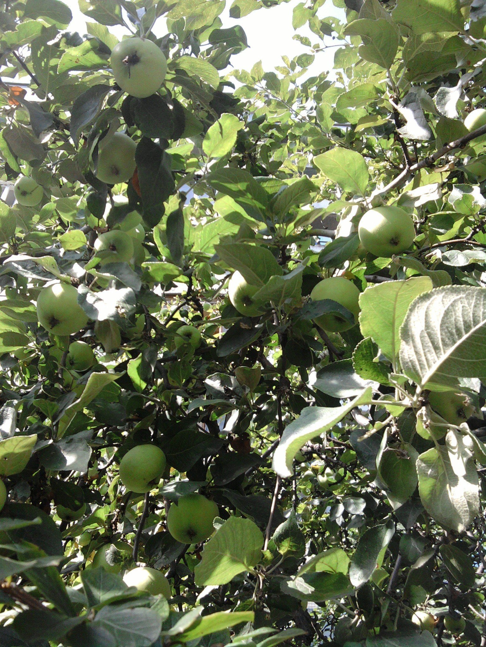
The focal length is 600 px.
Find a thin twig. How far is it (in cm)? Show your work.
Pixel: (141, 526)
Endpoints: (133, 561), (149, 492)
Span in the image = sqrt((149 - 133)^2 + (561 - 492)^2) = 71 px
True span ≈ 7.9 cm
Distance = focal length * true span / span in the image = 600 * 7.9 / 71 = 66.8 cm
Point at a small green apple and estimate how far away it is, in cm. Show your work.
Pixel: (138, 66)
Endpoints: (124, 39), (152, 93)
Span in the image = sqrt((152 - 124)^2 + (93 - 39)^2) = 61 px
True span ≈ 6.5 cm
Distance = focal length * true span / span in the image = 600 * 6.5 / 61 = 63.9 cm
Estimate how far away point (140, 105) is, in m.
0.681
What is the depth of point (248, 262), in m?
0.579
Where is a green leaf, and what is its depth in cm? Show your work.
Pixel: (309, 431)
Endpoints: (271, 466), (369, 387)
Span in the image = sqrt((369 - 271)^2 + (466 - 387)^2) = 126 px
True span ≈ 8.8 cm
Distance = focal length * true span / span in the image = 600 * 8.8 / 126 = 41.9 cm
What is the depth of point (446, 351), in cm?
43.7
